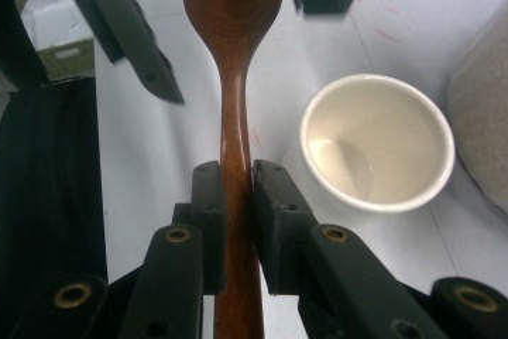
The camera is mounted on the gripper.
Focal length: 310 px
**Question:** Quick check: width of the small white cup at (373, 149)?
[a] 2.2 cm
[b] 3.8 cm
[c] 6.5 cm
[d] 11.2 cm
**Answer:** [c] 6.5 cm

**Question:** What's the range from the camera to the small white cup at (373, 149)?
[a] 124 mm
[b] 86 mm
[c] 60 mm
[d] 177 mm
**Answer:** [d] 177 mm

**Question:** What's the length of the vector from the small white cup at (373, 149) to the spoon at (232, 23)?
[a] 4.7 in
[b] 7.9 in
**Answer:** [a] 4.7 in

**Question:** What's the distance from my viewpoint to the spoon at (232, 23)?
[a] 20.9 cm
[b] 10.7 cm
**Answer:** [b] 10.7 cm

